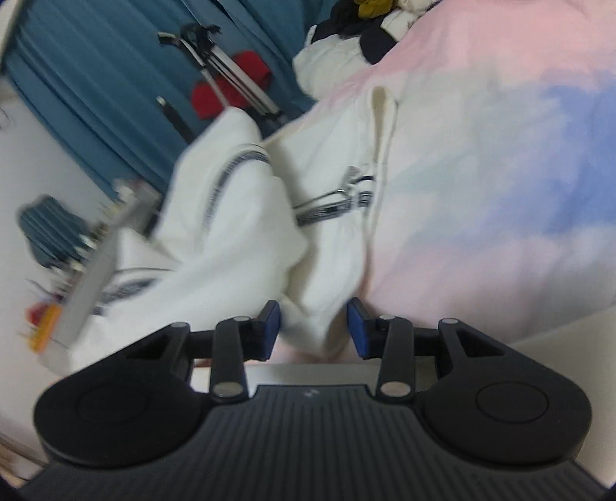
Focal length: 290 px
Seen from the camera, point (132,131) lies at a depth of 140.0 cm.
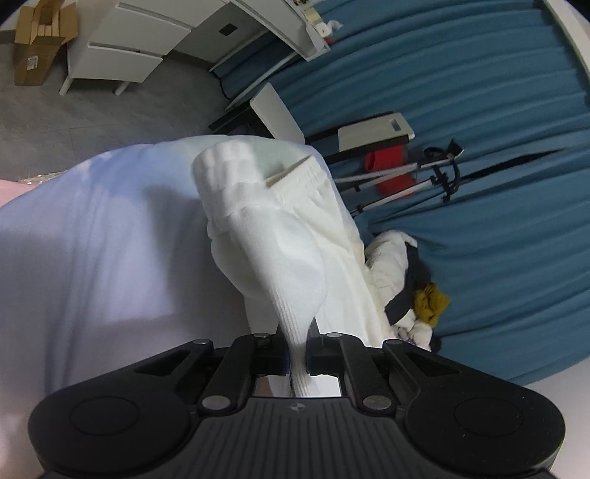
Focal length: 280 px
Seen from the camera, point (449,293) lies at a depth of 168.3 cm.
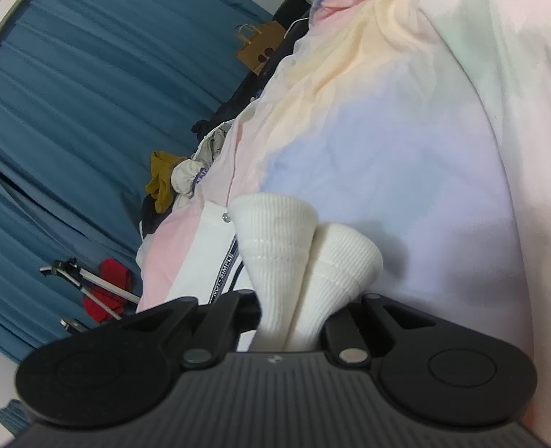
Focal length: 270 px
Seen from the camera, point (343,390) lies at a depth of 4.7 cm.
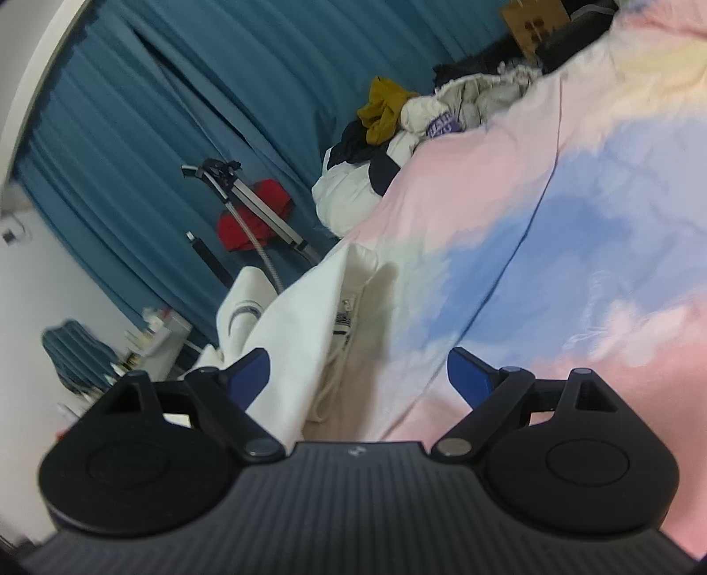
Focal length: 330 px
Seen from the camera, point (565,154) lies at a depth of 32.9 cm.
